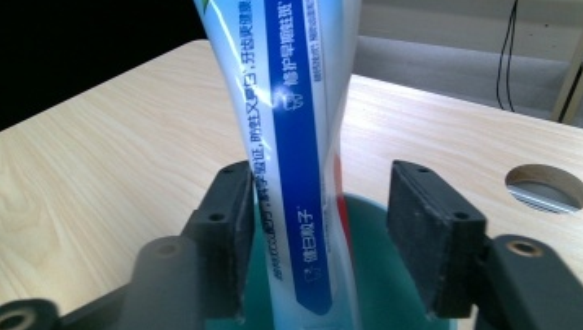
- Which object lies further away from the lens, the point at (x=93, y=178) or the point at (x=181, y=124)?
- For the point at (x=93, y=178) versus the point at (x=181, y=124), the deeper object is the point at (x=181, y=124).
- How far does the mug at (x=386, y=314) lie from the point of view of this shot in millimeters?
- From the lens, the mug at (x=386, y=314) is about 149 mm away.
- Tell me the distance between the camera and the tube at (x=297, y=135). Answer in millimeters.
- From where the picture was taken, the tube at (x=297, y=135) is about 87 mm away.
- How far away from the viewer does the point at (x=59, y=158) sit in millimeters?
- The camera sees the point at (x=59, y=158) at a depth of 389 mm.
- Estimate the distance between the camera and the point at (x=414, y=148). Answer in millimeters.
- The point at (x=414, y=148) appears at a camera distance of 307 mm.
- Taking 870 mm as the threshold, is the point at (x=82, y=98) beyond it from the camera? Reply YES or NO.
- NO
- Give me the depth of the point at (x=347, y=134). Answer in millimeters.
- The estimated depth of the point at (x=347, y=134) from the camera is 339 mm.
